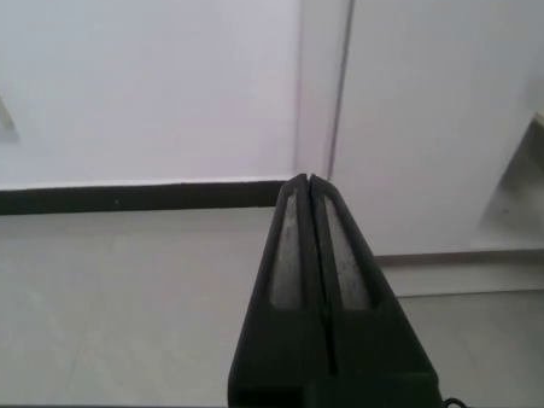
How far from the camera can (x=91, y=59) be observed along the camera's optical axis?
0.586 metres

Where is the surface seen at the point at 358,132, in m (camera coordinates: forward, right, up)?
(0.420, 0.092, 0.077)

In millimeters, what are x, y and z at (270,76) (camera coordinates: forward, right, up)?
(620, -4, 202)

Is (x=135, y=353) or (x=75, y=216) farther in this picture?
(x=75, y=216)

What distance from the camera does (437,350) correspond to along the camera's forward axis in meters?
0.605

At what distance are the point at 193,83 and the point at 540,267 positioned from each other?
0.693m

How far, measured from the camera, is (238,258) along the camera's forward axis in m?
0.710

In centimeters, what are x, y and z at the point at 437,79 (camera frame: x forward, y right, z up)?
(38.5, 16.3, 12.4)

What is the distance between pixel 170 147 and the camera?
69.0 centimetres

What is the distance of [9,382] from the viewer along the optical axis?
0.562 meters

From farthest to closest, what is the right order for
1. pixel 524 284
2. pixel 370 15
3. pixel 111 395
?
pixel 524 284, pixel 111 395, pixel 370 15

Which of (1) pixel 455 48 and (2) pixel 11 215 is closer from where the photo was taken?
(1) pixel 455 48

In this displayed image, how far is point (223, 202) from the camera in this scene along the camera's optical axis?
0.769 metres

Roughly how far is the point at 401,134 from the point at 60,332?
0.581 meters

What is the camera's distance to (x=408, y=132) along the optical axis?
1.400 feet

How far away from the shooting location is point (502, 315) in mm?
652

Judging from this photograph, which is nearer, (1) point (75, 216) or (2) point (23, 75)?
(2) point (23, 75)

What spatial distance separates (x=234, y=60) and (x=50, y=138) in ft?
1.128

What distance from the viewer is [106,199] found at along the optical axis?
737 millimetres

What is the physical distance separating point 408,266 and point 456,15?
44.4 centimetres

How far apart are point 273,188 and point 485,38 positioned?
458mm

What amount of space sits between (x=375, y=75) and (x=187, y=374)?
0.481 meters

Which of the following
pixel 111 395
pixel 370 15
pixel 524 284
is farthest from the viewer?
pixel 524 284
